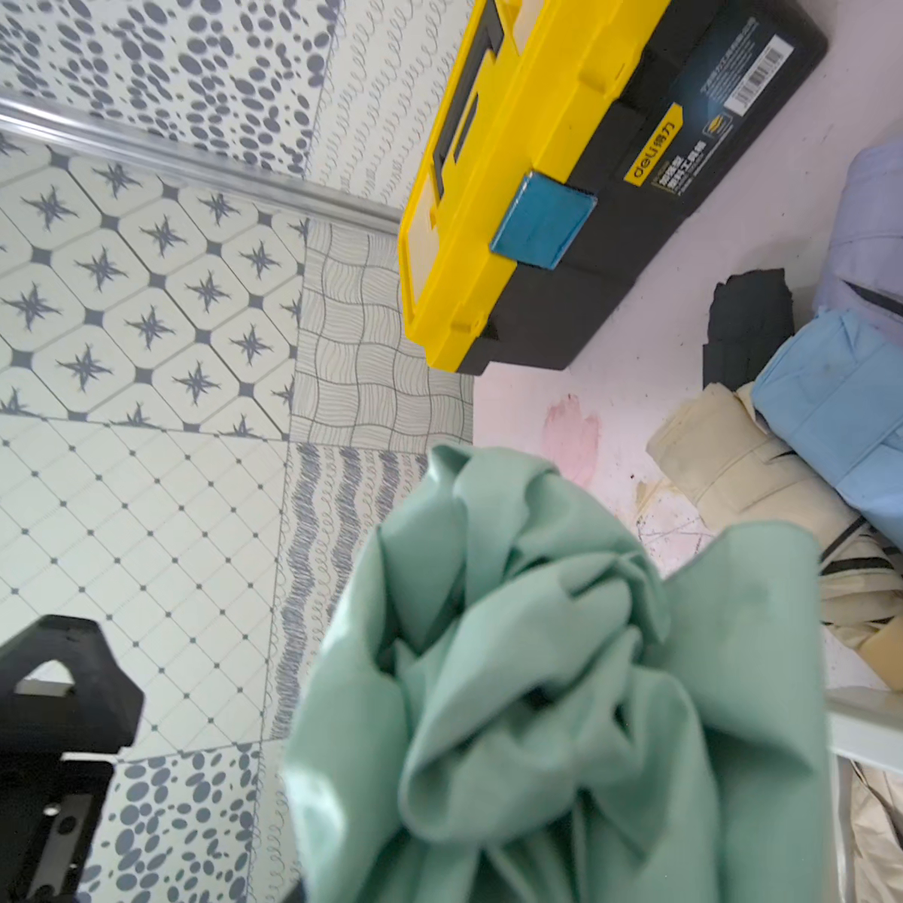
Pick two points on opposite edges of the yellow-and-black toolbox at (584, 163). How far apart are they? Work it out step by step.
True size ≈ 21.0 cm
Edges: (458, 59), (671, 234)
Apparent size = sqrt((671 - 458)^2 + (234 - 59)^2) = 276 px
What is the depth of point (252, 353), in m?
0.690
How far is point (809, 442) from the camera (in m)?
0.241
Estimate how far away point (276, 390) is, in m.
0.698
